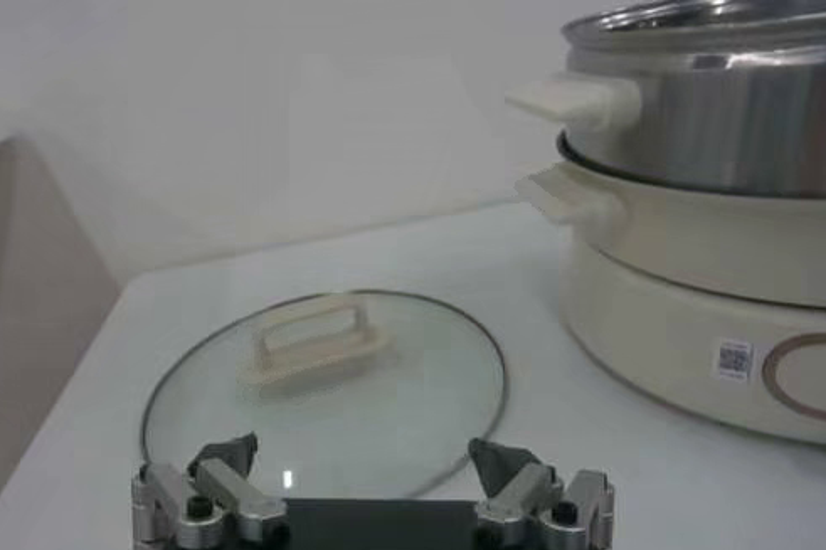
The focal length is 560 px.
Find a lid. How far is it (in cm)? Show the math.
Position in the image: (360, 377)
Edge pixels: (153, 394), (505, 394)
Size in the image = 505 - 153 = 352 px
True size ≈ 28.0 cm
Distance = focal length · true size / size in the image = 560 · 28.0 / 352 = 44.5 cm
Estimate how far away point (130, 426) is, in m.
0.433
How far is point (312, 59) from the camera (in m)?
0.598
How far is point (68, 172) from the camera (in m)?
0.637
